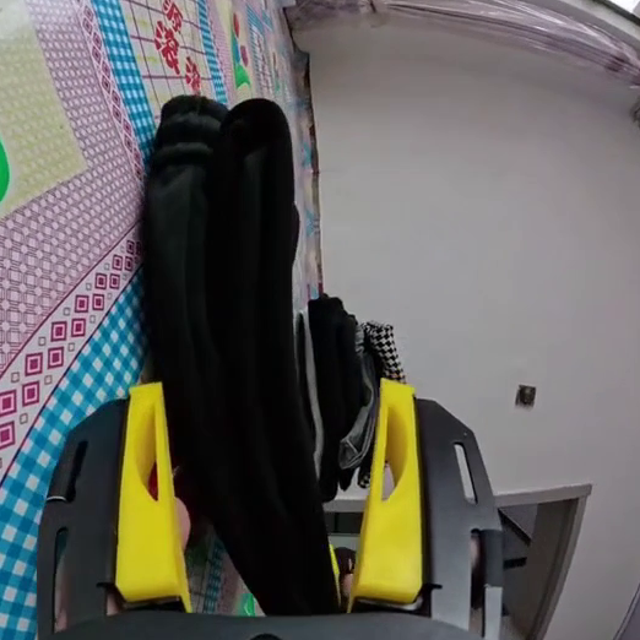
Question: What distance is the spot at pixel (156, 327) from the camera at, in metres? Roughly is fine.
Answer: 0.15 metres

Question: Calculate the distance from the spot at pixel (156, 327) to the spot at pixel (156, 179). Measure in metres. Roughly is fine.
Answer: 0.08 metres

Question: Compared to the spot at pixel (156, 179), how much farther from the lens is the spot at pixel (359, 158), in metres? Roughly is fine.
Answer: 1.37 metres

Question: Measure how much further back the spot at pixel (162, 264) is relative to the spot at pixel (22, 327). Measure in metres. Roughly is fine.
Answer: 0.07 metres

